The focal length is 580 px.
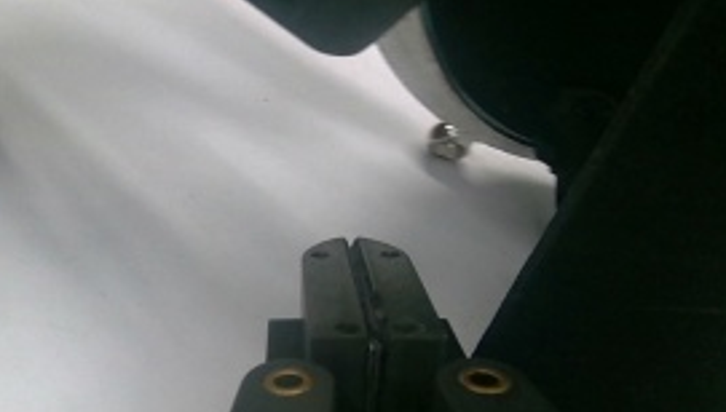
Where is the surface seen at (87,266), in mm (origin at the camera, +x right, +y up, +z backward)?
(-66, -14, -133)

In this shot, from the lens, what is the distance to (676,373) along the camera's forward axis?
0.237 feet

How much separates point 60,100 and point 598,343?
0.527 feet

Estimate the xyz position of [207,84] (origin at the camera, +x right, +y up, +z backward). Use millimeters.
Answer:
(-49, 38, -182)

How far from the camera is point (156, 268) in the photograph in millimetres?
136

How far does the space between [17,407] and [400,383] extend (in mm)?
84

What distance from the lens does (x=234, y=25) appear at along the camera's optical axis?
205mm

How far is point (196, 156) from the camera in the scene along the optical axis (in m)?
0.162

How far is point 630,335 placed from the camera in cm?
7.2

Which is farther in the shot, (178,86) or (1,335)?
(178,86)

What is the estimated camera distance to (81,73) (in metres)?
0.178

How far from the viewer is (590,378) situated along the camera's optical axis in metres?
0.074

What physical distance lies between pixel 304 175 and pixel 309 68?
0.159ft

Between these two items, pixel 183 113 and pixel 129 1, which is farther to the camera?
pixel 129 1

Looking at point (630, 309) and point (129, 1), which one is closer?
point (630, 309)

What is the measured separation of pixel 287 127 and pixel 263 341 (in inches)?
2.82

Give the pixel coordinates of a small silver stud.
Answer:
(446,137)

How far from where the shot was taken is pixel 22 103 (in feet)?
0.544
